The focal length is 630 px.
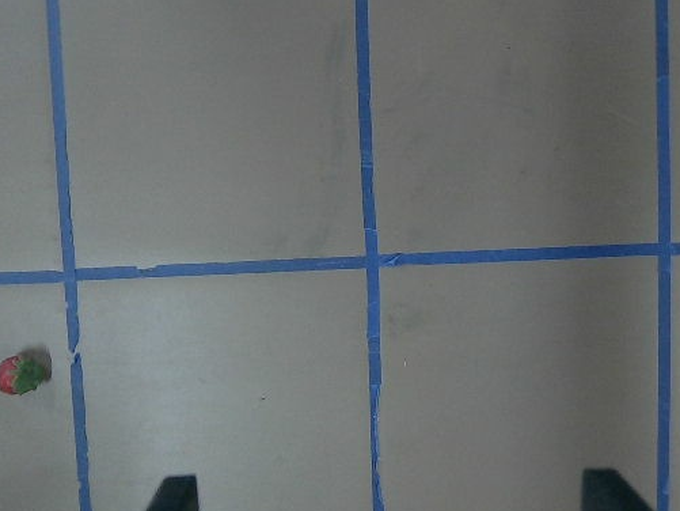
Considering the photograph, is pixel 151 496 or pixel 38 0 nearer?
pixel 38 0

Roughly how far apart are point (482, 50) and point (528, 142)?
8.0 cm

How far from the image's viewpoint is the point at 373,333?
1.686 ft

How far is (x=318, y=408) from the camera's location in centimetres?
51.8

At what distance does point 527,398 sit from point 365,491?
15.4 cm

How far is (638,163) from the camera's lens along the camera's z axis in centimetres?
50.5

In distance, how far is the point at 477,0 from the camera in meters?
0.493

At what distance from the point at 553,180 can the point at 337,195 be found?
0.568 feet

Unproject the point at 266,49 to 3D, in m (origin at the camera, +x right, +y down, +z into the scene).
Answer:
(-0.057, -0.161, 0.495)

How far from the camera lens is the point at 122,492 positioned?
0.522 metres

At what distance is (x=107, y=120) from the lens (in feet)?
1.633

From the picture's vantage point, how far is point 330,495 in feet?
1.721

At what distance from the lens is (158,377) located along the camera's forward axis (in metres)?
0.515

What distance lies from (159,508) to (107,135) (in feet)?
1.395

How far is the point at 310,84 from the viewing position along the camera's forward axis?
49.7 centimetres

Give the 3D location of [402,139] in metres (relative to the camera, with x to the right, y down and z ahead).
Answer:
(0.050, -0.092, 0.502)

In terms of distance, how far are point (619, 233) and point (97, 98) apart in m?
0.430

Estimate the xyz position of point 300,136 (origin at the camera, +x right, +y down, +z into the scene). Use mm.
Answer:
(-31, -94, 501)

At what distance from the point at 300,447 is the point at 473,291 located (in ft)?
0.629
